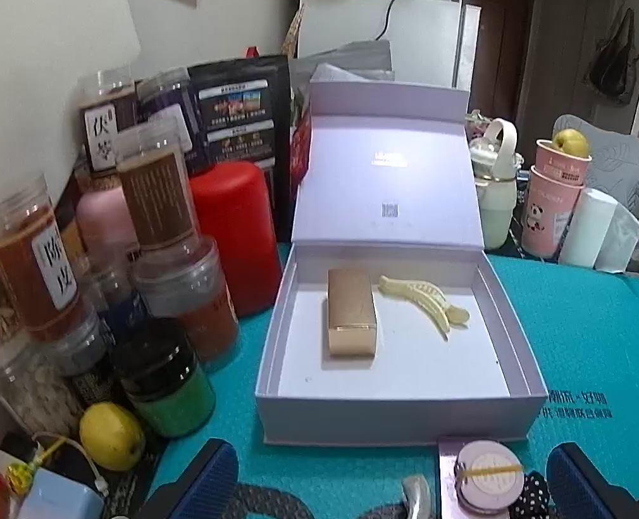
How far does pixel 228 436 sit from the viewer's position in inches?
11.48

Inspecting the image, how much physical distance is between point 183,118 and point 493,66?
3.834m

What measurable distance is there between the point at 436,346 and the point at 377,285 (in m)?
0.115

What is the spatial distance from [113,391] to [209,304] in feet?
0.380

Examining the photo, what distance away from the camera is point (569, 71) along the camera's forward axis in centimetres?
225.7

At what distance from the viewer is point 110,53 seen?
0.351m

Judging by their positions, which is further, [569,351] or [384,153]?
[384,153]

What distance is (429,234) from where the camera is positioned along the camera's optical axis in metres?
0.434

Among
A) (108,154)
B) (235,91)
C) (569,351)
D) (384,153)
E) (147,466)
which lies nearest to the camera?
(147,466)

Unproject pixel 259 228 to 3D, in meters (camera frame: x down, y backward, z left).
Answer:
(-0.033, -0.395, 0.062)

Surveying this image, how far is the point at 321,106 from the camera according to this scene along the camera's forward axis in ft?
1.753

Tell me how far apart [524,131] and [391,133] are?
3383mm

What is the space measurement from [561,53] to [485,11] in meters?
1.033

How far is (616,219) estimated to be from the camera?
0.448 m

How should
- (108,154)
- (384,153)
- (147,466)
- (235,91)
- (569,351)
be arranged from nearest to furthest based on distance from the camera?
(147,466), (108,154), (569,351), (235,91), (384,153)

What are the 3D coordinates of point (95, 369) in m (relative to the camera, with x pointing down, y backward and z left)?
(0.079, -0.274, 0.190)

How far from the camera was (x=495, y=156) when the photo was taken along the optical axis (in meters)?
0.480

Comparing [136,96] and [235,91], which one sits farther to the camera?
[235,91]

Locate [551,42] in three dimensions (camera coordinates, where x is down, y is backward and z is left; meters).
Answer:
(-1.991, -2.521, -1.816)

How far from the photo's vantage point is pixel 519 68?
3163 millimetres

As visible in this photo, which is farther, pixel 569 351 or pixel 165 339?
pixel 569 351

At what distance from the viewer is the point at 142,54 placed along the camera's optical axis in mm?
477

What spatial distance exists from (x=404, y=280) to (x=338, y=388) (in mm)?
174
